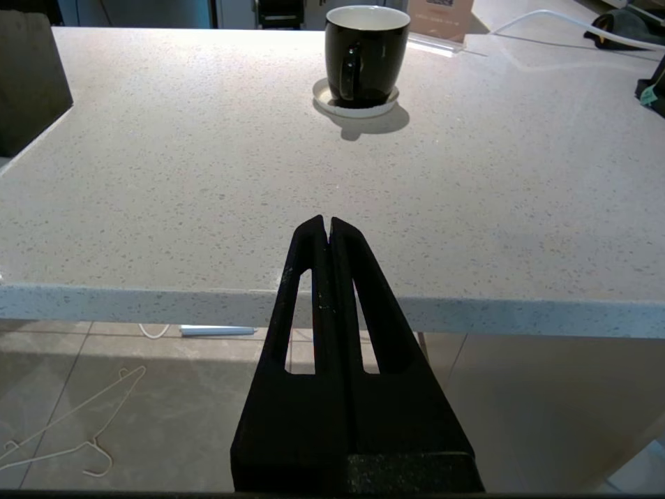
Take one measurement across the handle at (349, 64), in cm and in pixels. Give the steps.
Actual size ≈ 5.6 cm
Opposite edges: (346, 99), (352, 45)
Size in pixels = √((352 - 346)² + (99 - 45)²) = 54 px
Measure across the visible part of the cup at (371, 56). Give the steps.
Actual size ≈ 8.3 cm
Opposite edges: (326, 56), (402, 56)
Size in pixels = 402 - 326 = 76 px
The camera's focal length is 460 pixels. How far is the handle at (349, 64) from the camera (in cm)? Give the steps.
Distance from the camera = focal length × actual size / size in pixels = 460 × 5.6 / 54 = 47.7 cm
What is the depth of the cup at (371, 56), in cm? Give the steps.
Distance from the camera = focal length × actual size / size in pixels = 460 × 8.3 / 76 = 50.2 cm
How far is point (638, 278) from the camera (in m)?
0.334
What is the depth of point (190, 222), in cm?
38.0
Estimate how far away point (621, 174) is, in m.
0.439
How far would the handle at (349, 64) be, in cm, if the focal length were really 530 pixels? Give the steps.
Distance from the camera = focal length × actual size / size in pixels = 530 × 5.6 / 54 = 55.0 cm
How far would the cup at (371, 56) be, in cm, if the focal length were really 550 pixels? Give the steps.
Distance from the camera = focal length × actual size / size in pixels = 550 × 8.3 / 76 = 60.1 cm
